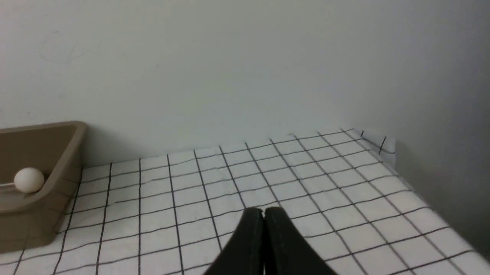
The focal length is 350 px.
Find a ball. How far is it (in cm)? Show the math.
Location: (29, 177)
Edge pixels: (29, 167), (29, 192)
Span in the image = 192 − 167 = 25 px
Actual span ≈ 4.0 cm
Depth = focal length × actual span / span in the image = 350 × 4.0 / 25 = 56.0 cm
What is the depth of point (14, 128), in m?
0.56
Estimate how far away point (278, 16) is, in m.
0.56
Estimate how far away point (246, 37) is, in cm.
56.8
